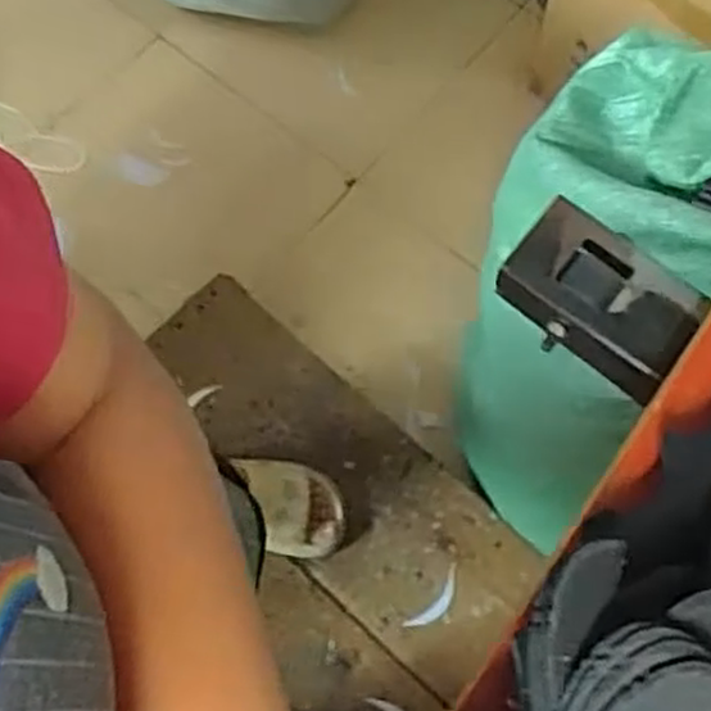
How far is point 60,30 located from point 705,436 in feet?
5.012

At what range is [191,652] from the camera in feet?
1.123

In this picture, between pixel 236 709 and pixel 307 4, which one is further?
pixel 307 4

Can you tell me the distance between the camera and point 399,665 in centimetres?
130.9

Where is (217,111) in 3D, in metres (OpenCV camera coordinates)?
(-0.244, -0.440, 1.637)

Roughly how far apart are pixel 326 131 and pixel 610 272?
116.1 centimetres

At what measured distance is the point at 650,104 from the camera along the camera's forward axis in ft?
2.736

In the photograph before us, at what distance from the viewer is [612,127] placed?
872 millimetres

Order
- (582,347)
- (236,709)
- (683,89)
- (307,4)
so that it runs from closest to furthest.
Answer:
(236,709) → (582,347) → (683,89) → (307,4)

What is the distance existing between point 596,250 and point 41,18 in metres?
1.444

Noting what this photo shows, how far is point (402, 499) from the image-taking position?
1.368 m

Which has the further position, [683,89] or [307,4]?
[307,4]

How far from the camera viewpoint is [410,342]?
1.656 m

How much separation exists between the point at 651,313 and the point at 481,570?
0.863 meters

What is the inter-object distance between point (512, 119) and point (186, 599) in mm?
1375

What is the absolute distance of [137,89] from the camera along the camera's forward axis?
1.655m

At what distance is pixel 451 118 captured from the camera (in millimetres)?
1596

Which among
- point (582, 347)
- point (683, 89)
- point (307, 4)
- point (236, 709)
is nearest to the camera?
point (236, 709)

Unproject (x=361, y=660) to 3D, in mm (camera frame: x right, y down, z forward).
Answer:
(15, 406, 1318)

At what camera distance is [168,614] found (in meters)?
0.342

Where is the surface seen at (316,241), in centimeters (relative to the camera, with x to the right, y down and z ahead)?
(-6.7, -20.8, 165.3)

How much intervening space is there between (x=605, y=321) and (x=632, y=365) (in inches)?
1.15
